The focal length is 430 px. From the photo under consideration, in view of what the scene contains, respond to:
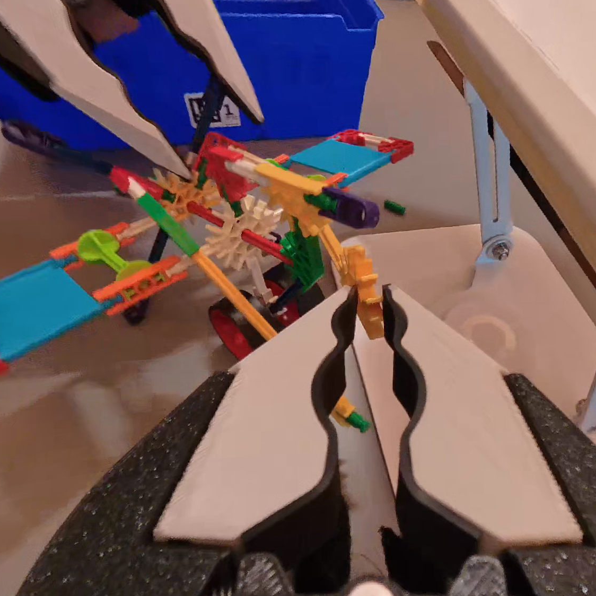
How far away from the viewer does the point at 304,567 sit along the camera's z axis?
0.612 feet

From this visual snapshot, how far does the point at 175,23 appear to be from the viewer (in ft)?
0.731

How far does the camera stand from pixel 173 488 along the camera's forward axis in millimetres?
72

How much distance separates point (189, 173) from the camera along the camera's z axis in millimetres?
234

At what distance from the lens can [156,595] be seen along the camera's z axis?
5.7cm

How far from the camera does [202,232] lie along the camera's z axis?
333 mm

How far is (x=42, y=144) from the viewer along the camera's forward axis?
359 millimetres

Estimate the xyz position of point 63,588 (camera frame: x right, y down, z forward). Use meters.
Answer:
(-0.030, 0.039, 0.060)

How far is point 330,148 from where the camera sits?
265 mm

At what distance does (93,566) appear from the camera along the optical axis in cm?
6.2
